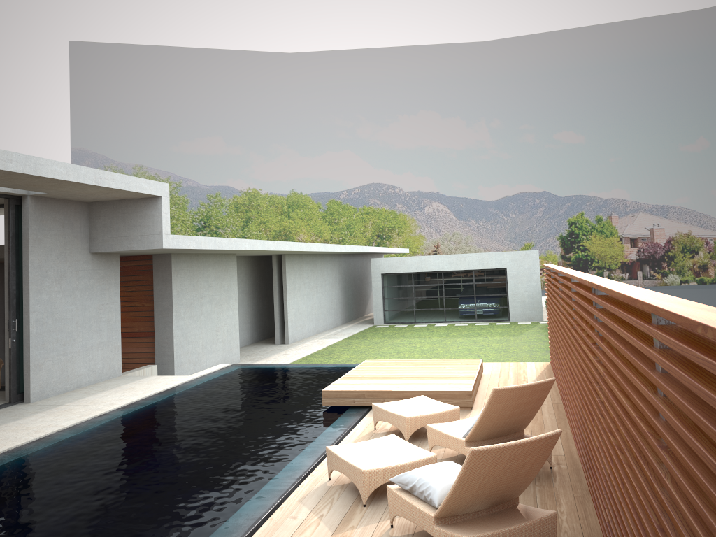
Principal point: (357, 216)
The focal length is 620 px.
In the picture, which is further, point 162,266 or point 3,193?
point 162,266

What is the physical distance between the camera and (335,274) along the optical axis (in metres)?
26.2

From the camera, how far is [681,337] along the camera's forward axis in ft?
6.27

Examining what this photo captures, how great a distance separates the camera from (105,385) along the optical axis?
35.6 ft

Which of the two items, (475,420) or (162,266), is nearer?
(475,420)

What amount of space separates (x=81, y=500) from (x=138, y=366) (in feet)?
30.3

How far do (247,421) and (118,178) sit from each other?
4.40 metres

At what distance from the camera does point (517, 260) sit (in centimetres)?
2453

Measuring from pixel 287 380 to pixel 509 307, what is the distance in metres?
15.7

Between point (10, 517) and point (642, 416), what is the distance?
5002 mm

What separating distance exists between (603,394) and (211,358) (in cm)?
1281

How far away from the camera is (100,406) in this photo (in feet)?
30.0

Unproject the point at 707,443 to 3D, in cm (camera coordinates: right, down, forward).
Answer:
(95, 62, 168)

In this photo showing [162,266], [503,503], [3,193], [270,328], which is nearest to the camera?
[503,503]

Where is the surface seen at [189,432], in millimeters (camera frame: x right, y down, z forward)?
(-2030, 2605, 7458)

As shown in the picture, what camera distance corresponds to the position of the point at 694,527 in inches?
69.4

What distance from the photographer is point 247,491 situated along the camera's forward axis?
5.40m

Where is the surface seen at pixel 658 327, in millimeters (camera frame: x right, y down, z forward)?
(1056, 390, 2173)

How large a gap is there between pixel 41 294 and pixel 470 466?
8.59 m

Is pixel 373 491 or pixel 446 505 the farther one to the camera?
pixel 373 491

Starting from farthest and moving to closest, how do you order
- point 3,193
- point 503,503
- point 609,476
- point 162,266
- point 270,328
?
point 270,328 → point 162,266 → point 3,193 → point 503,503 → point 609,476

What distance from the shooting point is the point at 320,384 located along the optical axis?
1006 centimetres

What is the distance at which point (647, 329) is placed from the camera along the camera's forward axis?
7.37 ft
